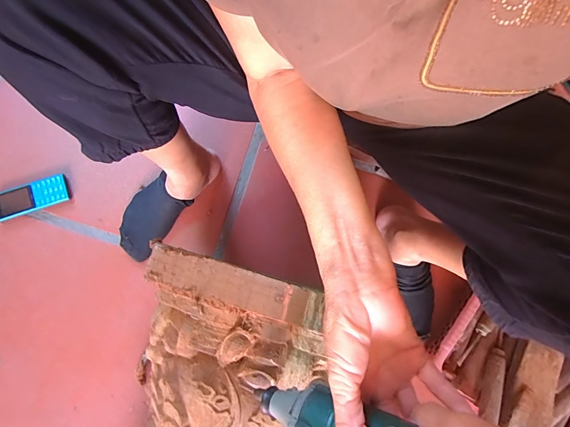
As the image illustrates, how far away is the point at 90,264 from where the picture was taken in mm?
532

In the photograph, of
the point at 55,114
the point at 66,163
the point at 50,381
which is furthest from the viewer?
the point at 66,163

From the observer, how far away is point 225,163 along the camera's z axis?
593 millimetres

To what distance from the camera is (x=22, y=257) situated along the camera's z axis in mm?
513

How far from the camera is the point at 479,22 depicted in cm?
18.1

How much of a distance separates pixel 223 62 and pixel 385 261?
0.214 meters

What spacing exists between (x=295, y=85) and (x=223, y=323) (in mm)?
252

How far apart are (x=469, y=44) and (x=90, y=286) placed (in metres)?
0.596

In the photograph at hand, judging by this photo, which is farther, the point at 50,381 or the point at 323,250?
the point at 50,381

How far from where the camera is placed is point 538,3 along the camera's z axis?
16.4 centimetres

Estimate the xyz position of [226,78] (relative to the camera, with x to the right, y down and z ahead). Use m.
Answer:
(-0.055, -0.123, 0.290)

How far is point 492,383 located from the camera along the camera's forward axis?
19.49 inches

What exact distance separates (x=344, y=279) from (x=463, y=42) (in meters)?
0.167

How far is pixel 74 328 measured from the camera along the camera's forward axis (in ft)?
1.669

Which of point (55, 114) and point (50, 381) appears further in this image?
point (50, 381)

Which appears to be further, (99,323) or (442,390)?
(99,323)

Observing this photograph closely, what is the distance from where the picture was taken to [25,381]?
48.1cm

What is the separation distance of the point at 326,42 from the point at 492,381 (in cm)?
52.3

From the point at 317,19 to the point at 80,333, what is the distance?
57.5 cm

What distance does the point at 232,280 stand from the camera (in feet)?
1.125

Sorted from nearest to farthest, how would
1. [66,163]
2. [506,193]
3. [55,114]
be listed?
1. [55,114]
2. [506,193]
3. [66,163]

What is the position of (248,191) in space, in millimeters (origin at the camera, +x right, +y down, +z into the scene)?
(-72, -42, 600)

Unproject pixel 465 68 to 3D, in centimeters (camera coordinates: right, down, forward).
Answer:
(10.5, -8.6, 20.3)
